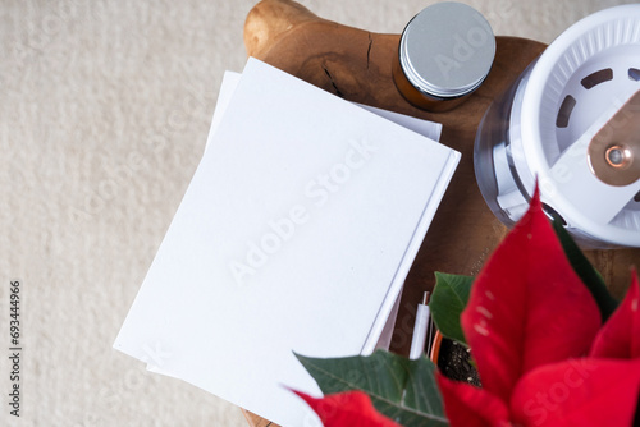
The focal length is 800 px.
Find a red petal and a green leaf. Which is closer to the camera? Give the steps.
Red petal: pixel (526, 307), depth ~ 40.8 cm
Green leaf: pixel (586, 271), depth ~ 46.6 cm
Comparison: 40.8 < 46.6
Closer: red petal
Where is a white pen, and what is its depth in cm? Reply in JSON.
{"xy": [421, 329], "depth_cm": 65.0}
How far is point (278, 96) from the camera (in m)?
0.649
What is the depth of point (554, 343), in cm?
40.6
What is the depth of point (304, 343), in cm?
64.4
